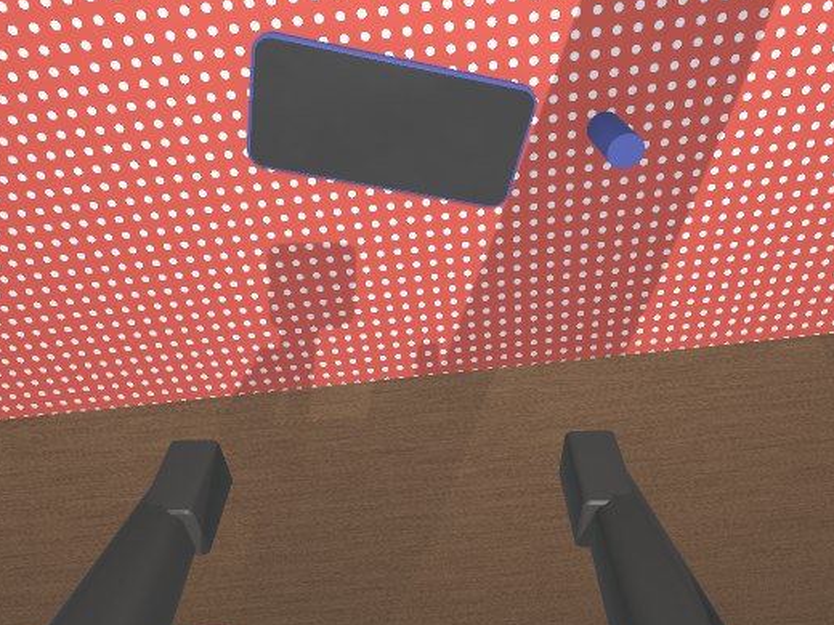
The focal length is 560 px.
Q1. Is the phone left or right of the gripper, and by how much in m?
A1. 0.015 m left

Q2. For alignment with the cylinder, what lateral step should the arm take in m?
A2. 0.107 m right

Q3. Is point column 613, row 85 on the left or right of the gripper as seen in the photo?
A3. Right

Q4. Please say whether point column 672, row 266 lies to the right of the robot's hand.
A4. Yes

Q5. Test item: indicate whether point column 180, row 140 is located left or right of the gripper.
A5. Left

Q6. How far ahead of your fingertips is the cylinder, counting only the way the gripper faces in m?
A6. ~0.203 m

